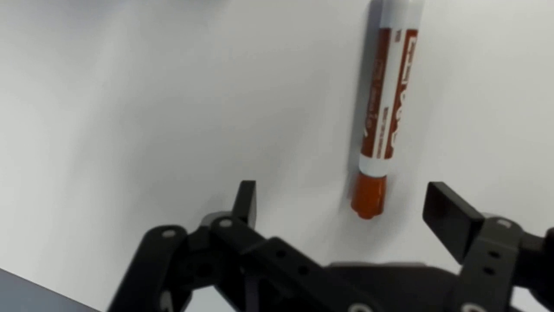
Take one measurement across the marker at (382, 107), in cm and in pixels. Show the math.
Actual span ≈ 1.7 cm
Edge pixels: (367, 105), (401, 110)
Span in pixels = sqrt((401 - 367)^2 + (110 - 105)^2) = 34 px
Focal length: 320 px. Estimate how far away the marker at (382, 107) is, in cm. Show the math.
Distance from the camera = focal length * actual span / span in pixels = 320 * 1.7 / 34 = 16.0 cm
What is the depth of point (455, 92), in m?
0.17
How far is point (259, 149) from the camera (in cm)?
18.4
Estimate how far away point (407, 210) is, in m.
0.19
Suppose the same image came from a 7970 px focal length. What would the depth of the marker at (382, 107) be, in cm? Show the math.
Distance from the camera = focal length * actual span / span in pixels = 7970 * 1.7 / 34 = 398.5 cm
